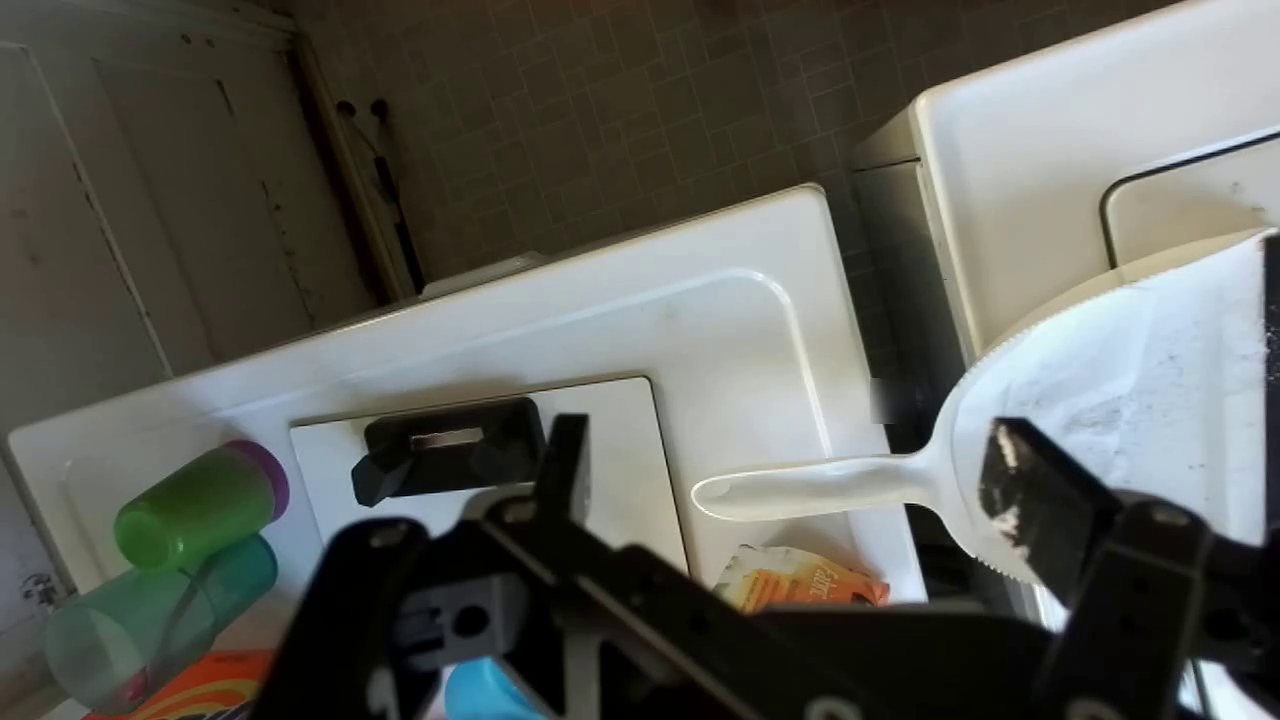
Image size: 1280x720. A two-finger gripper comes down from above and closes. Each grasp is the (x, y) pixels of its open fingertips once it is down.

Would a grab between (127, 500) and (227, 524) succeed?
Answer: Yes

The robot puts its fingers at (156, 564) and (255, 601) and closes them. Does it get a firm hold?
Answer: No

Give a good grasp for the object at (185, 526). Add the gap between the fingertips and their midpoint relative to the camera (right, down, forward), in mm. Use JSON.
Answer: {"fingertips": [[158, 476], [202, 565]], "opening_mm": 75, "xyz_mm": [-347, 119, 549]}

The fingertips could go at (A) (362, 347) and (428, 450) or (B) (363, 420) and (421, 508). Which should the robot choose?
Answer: B

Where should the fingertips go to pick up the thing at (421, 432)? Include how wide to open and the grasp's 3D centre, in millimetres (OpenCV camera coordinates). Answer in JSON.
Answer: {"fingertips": [[443, 392], [473, 503]], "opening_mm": 89, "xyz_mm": [-141, 65, 552]}

